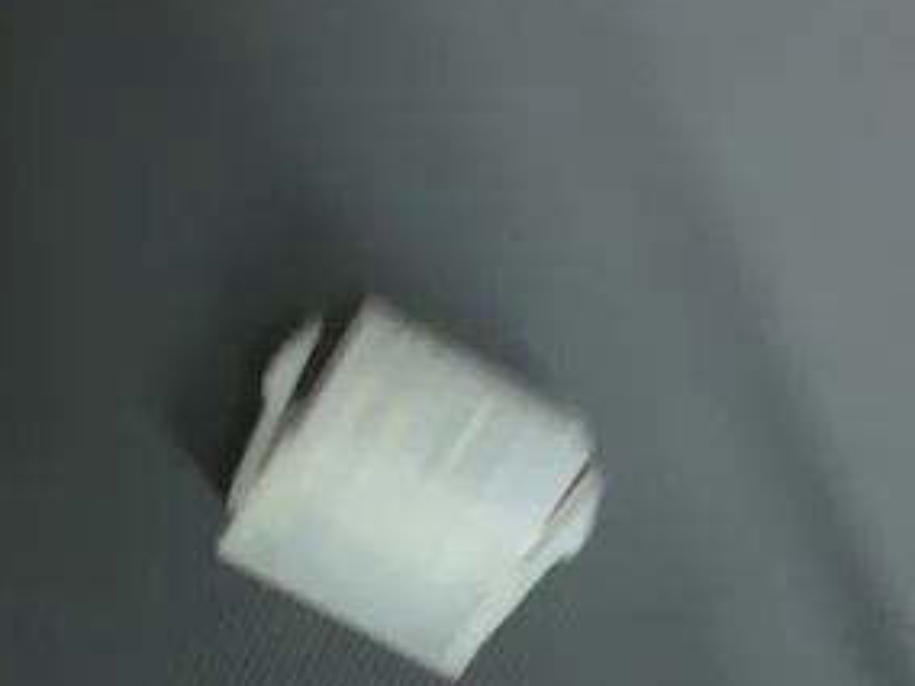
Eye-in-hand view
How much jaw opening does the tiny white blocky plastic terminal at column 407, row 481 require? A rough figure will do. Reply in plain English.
Close to 30 mm.
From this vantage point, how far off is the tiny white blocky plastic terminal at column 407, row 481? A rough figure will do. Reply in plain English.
Looks like 164 mm.
